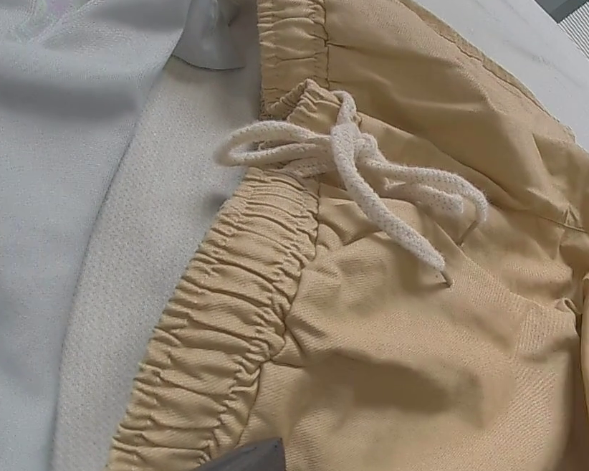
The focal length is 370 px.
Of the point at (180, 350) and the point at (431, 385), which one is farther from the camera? The point at (431, 385)
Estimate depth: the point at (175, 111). Roughly 160mm
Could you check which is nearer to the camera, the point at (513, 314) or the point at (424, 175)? The point at (424, 175)
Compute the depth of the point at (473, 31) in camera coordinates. Roughly 370mm
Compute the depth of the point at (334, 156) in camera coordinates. Roughly 131mm
